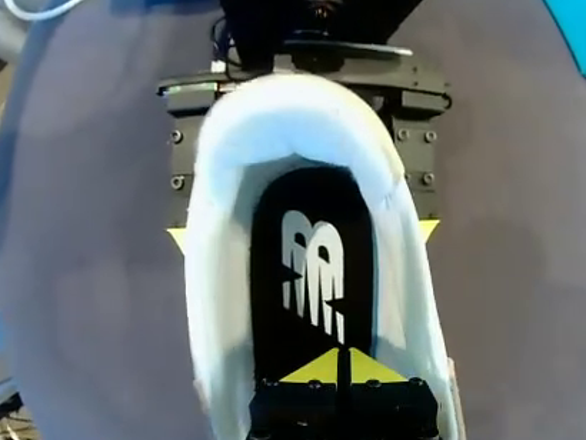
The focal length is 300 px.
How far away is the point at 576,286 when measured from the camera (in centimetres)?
15.1

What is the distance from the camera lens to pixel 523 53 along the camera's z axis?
17.1 centimetres

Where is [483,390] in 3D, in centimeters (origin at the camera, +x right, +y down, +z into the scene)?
(12.8, 11.9, 15.3)

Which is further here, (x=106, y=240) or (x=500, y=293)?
(x=106, y=240)

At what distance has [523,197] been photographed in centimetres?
16.2

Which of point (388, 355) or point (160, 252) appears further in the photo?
point (160, 252)

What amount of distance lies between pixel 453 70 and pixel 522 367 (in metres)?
0.226

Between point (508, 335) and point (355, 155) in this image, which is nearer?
point (355, 155)

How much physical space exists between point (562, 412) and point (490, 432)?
0.084m

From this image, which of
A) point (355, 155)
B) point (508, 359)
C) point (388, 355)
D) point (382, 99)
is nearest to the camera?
point (355, 155)

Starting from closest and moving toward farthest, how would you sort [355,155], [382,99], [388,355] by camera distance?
[355,155] → [388,355] → [382,99]

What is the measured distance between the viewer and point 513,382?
150 millimetres

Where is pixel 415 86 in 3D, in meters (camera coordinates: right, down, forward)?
(0.049, -0.058, 0.112)

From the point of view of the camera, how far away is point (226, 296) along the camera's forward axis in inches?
4.17

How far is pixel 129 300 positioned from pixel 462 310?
8.67 inches

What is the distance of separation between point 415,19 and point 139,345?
0.311m

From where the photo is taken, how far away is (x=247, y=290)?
130mm

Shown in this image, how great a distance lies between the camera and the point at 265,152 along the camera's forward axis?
73 mm

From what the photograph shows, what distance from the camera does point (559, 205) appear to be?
159 millimetres

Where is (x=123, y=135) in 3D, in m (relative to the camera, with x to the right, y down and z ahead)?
(-0.127, -0.063, 0.192)

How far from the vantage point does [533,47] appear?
0.171m

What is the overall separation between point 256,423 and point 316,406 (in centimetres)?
1.8

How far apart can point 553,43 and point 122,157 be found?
387 mm
